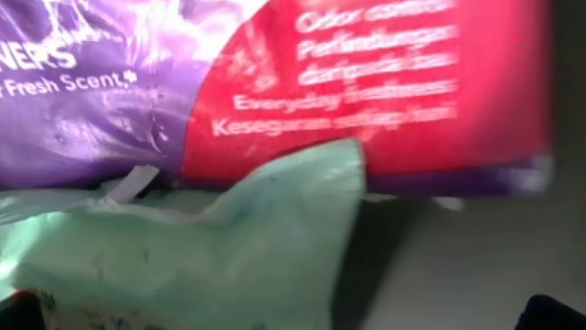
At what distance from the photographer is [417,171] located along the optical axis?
0.084 metres

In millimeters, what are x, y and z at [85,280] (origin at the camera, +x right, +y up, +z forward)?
(-36, -20, 85)

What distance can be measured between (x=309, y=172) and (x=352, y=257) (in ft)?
0.232

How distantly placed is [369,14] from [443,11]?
0.037ft

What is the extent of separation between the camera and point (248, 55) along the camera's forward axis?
0.250ft

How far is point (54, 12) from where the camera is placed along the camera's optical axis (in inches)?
2.85

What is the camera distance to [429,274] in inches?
5.81

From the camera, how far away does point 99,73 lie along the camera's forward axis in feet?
0.256

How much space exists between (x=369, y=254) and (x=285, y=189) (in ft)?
0.232

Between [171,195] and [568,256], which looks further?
[568,256]

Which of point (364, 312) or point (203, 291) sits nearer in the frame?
point (203, 291)

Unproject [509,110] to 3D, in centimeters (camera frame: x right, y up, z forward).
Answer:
(3.4, 0.9, 8.0)

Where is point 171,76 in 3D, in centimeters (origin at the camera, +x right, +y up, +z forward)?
(-2.0, 1.4, 7.8)

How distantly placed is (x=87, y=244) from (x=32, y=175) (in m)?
0.017

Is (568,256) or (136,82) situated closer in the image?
(136,82)

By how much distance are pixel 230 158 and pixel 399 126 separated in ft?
0.094

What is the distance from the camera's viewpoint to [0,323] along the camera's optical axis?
8.5cm

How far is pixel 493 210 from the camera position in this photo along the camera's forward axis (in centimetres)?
14.1

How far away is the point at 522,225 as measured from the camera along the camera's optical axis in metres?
0.142

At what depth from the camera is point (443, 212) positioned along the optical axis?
0.465 ft

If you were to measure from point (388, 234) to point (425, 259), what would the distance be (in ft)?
0.044
